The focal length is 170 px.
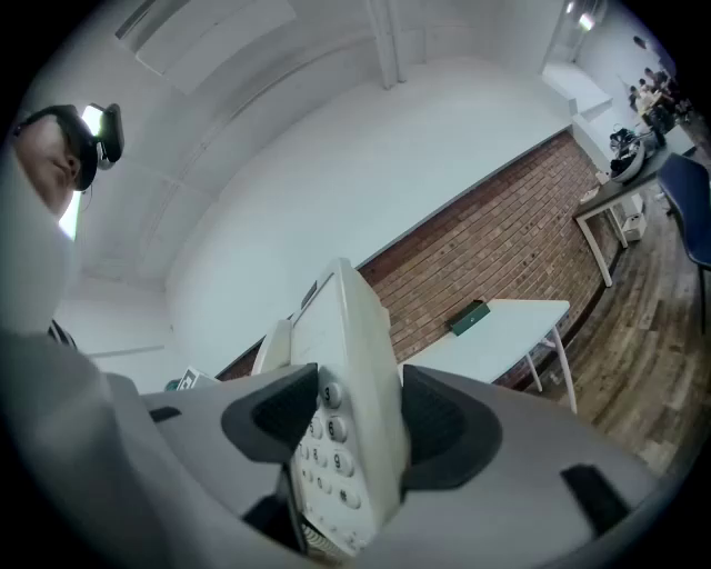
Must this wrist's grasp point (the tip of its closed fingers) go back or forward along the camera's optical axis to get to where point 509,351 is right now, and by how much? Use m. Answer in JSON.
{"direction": "forward", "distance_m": 0.347}

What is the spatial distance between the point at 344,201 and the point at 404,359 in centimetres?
115.5

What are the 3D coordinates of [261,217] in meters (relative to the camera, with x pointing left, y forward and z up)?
(0.821, 1.261, 0.582)

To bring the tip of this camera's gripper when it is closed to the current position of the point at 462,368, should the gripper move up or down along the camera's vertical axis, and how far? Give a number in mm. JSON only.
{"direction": "down", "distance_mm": 286}

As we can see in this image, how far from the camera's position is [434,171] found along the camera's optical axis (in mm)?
952

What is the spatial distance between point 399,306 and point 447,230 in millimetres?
620

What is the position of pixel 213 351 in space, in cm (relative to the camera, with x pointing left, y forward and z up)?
(147.1, 134.0, -67.6)

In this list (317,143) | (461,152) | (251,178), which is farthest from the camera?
(251,178)

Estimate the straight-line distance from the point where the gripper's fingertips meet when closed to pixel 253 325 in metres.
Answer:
1.41

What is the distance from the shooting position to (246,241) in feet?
4.22

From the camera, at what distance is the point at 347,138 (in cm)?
112.6

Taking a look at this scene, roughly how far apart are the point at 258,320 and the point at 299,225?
31.80 inches

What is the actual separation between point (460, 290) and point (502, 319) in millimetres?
373

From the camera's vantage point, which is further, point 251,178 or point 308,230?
point 251,178

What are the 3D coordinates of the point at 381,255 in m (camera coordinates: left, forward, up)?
(-0.164, 1.151, 0.212)

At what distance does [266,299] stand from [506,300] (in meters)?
1.61

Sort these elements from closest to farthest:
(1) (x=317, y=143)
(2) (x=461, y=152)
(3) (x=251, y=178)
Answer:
(2) (x=461, y=152) < (1) (x=317, y=143) < (3) (x=251, y=178)

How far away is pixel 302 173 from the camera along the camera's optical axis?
1.19m

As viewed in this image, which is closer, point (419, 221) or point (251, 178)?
point (419, 221)

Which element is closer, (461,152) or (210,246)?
(461,152)

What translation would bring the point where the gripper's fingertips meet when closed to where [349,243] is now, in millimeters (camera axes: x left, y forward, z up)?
(49, 954, 320)

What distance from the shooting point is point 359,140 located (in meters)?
1.10

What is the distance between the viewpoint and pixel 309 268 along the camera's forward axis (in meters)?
1.12

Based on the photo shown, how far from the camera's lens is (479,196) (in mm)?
1002

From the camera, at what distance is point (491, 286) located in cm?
95.8

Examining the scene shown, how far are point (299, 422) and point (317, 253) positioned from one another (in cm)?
110.4

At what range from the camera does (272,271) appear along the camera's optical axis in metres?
1.19
